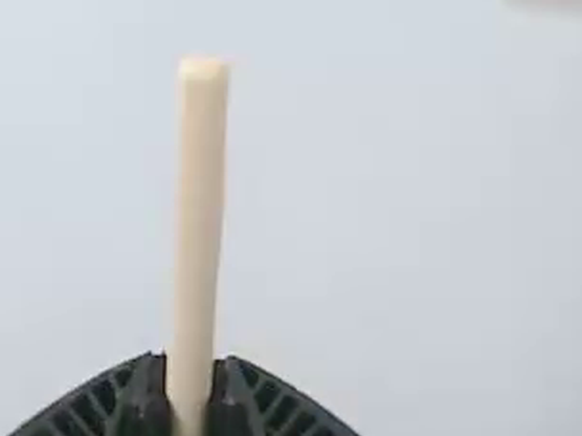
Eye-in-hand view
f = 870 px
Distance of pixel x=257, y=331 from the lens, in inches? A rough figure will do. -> 17 in
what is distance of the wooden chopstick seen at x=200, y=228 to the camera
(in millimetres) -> 114 mm
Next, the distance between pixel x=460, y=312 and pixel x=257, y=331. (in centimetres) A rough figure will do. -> 10 cm
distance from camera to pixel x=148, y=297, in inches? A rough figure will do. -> 17 in
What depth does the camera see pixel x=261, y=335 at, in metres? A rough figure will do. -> 0.43 m
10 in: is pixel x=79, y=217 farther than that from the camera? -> Yep
